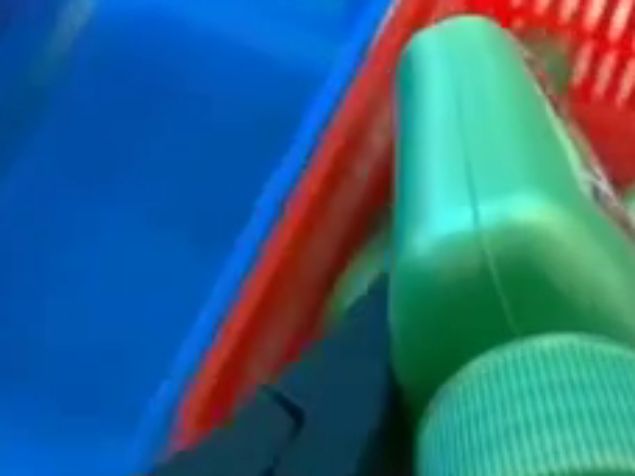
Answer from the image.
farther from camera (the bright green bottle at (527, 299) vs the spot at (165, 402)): the spot at (165, 402)
